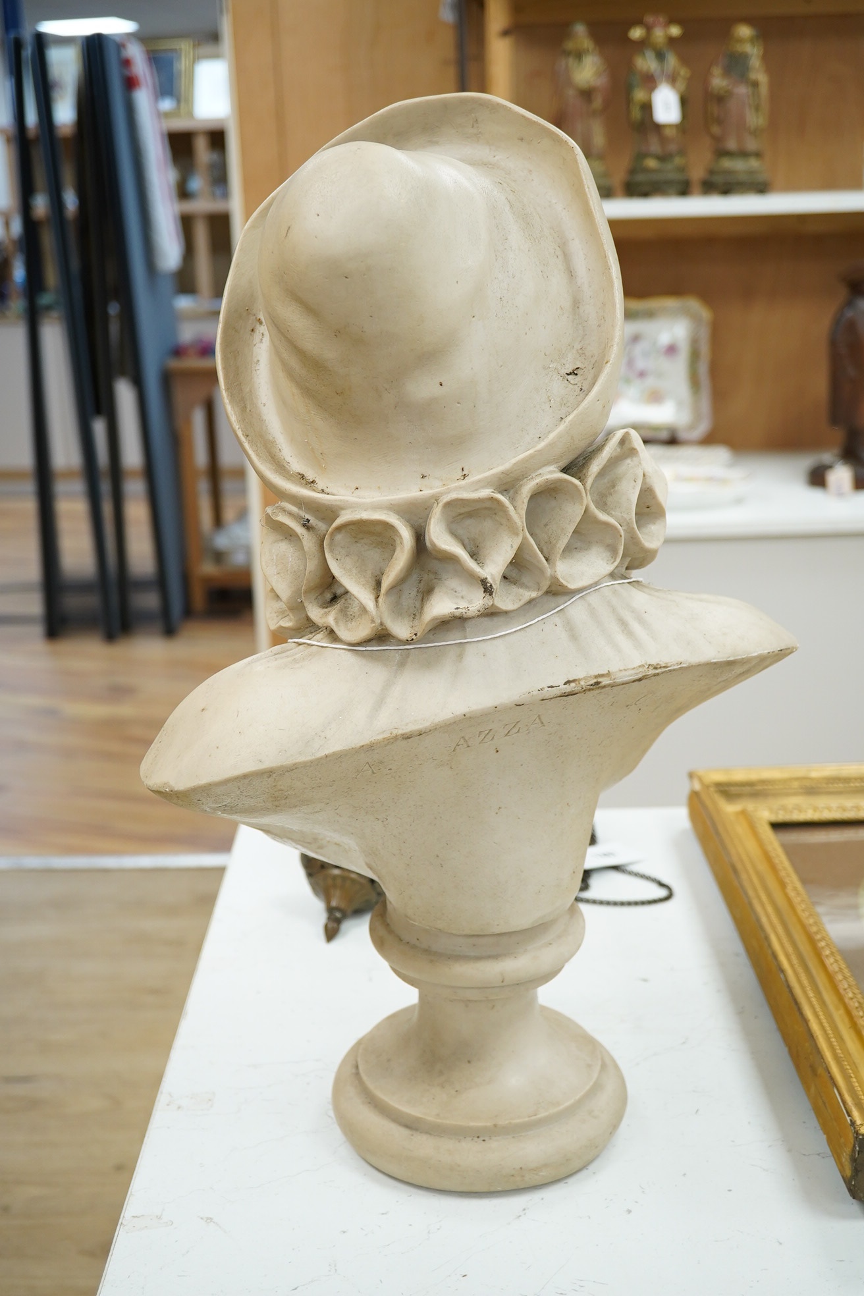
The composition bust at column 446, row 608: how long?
64.3 cm

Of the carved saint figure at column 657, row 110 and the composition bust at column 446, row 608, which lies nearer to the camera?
The composition bust

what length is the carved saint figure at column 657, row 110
21.4 cm

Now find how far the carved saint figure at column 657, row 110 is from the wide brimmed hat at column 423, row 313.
129.6 cm

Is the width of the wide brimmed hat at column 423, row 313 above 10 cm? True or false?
True

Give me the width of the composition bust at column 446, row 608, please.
36.5 cm

